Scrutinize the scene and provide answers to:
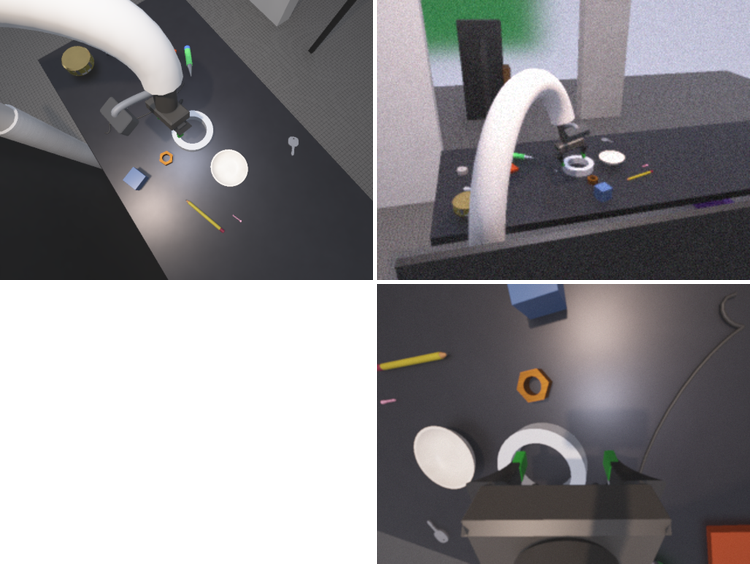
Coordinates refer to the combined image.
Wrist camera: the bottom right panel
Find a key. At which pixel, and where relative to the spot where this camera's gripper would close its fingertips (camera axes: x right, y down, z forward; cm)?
(439, 533), offset (-22.8, 17.0, 15.6)

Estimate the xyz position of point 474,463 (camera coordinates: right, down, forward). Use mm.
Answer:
(-116, 52, 218)

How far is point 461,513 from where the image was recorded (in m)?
0.283

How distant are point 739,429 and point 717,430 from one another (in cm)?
1.8

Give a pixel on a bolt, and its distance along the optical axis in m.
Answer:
[387,400], 0.240 m

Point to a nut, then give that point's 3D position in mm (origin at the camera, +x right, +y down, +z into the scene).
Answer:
(526, 387), at (-41, -40, 187)

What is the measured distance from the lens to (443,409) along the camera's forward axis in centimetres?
22.8

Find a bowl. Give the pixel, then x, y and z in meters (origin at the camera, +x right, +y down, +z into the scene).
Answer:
(444,457), at (-0.175, 0.049, 0.248)

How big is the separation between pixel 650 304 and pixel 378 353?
333 millimetres

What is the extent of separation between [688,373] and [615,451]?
10.7 centimetres

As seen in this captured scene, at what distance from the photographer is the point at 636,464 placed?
196mm

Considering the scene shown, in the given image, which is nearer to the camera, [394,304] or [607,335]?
[607,335]

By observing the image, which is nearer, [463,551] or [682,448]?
[682,448]

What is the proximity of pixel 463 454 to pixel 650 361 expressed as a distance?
26.2 cm

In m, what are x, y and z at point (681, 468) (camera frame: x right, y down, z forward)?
(0.132, 0.049, 0.187)

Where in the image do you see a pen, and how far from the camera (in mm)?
[411, 360], 208 mm

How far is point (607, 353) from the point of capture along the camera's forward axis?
16.9 centimetres

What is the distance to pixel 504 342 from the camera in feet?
0.611

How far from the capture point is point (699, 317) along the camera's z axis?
146mm

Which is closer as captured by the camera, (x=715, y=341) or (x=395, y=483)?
(x=715, y=341)

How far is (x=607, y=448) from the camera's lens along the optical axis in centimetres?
19.8

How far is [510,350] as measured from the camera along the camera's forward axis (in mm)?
188
